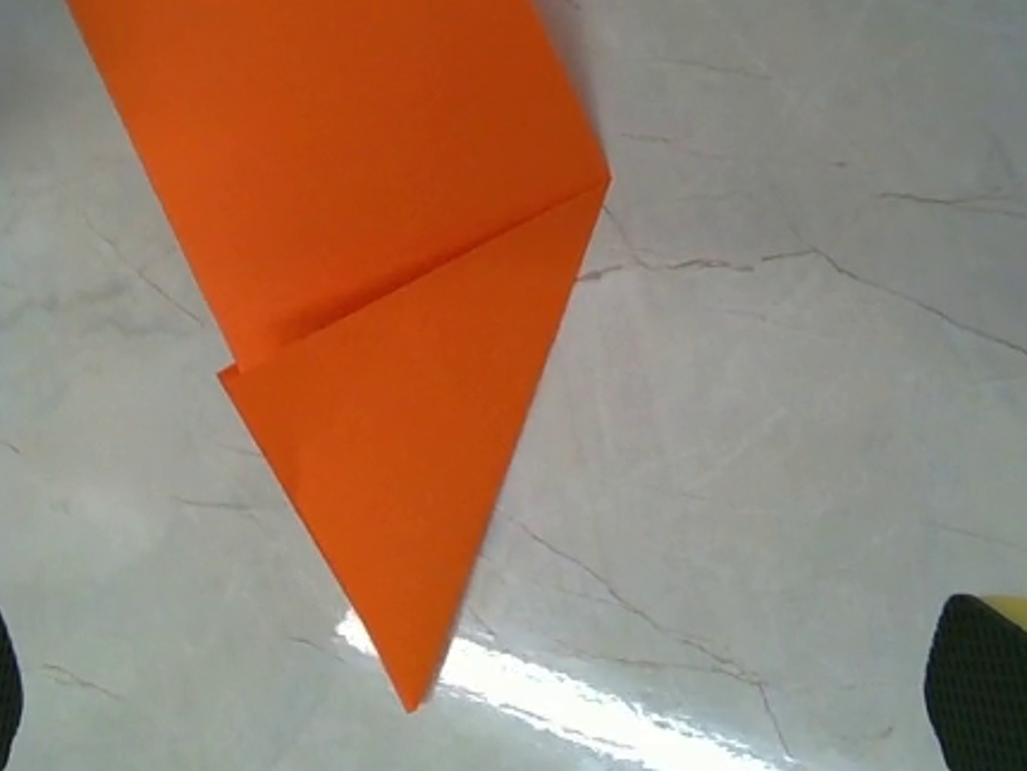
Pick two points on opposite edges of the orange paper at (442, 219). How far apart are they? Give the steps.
Actual span ~ 9.3 cm
Edge pixels: (220, 323), (599, 147)
Span in pixels = sqrt((599 - 220)**2 + (323 - 147)**2) = 418 px
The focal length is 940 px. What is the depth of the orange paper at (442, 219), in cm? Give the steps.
Depth = focal length * actual span / span in pixels = 940 * 9.3 / 418 = 20.9 cm
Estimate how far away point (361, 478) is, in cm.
20.6
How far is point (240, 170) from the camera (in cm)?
20.6
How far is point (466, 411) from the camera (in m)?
0.207
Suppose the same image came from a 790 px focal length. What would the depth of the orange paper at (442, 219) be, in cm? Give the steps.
Depth = focal length * actual span / span in pixels = 790 * 9.3 / 418 = 17.6 cm
